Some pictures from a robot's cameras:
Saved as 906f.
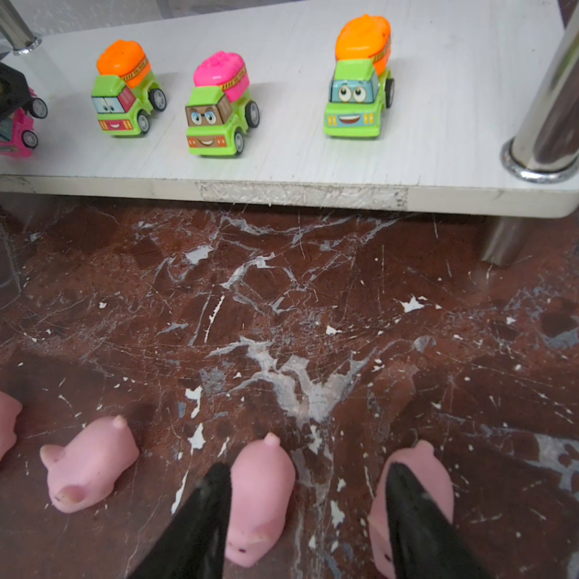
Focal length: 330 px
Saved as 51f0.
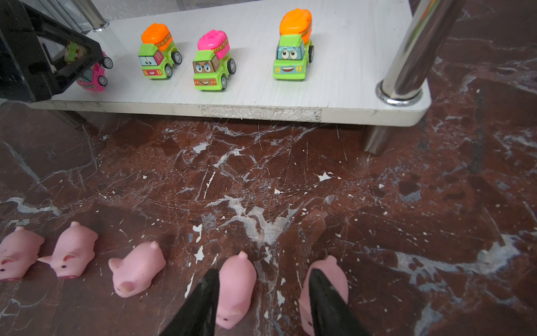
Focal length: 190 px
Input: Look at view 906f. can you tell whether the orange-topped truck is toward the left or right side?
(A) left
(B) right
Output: (A)
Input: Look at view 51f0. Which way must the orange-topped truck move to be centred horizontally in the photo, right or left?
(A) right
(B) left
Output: (A)
